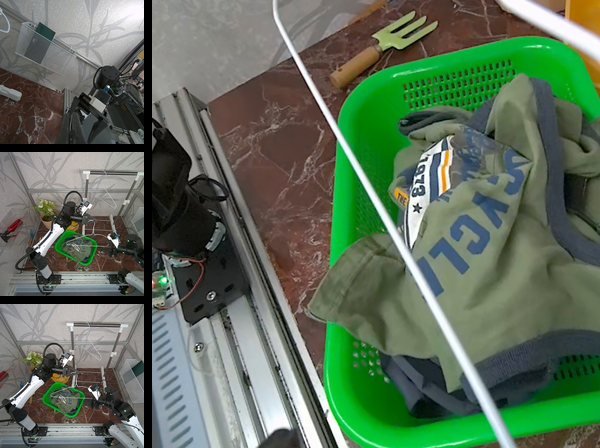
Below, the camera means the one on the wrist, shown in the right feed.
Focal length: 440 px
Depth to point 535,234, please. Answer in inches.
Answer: 11.7 inches
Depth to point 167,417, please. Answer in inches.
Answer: 19.2 inches
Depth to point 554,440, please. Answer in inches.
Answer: 13.6 inches
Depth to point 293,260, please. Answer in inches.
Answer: 21.2 inches
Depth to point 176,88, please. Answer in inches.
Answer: 31.2 inches
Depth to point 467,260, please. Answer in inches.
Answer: 11.3 inches
